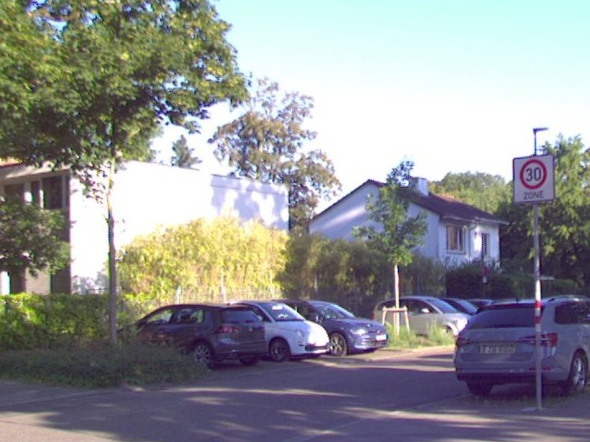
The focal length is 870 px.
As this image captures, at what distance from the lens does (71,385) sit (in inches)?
650

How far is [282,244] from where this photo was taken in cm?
3045

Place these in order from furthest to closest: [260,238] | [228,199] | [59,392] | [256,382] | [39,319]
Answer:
1. [228,199]
2. [260,238]
3. [39,319]
4. [256,382]
5. [59,392]

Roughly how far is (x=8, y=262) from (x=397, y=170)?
12012 mm

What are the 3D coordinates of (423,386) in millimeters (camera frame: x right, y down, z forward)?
(2296, 2879, 15152)

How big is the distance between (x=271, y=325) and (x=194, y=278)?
20.1 feet

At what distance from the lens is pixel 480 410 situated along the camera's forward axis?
11433 mm

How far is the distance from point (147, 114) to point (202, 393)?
18.1ft

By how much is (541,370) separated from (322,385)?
16.9ft

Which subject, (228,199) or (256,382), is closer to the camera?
(256,382)

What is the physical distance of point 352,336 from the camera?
23010 mm

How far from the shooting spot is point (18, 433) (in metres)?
10.6

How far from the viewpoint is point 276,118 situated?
6619cm

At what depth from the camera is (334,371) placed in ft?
64.5

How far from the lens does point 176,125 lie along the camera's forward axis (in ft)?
59.8

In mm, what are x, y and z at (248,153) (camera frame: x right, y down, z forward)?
(-3102, -4547, 61482)

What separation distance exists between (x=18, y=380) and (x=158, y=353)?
2700 millimetres

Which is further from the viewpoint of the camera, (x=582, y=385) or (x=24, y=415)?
(x=24, y=415)

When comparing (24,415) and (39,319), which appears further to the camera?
(39,319)

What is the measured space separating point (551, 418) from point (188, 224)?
714 inches

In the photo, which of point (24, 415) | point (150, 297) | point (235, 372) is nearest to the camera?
point (24, 415)

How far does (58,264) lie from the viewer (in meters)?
24.5

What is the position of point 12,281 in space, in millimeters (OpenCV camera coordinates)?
(-10086, 2174, 32500)
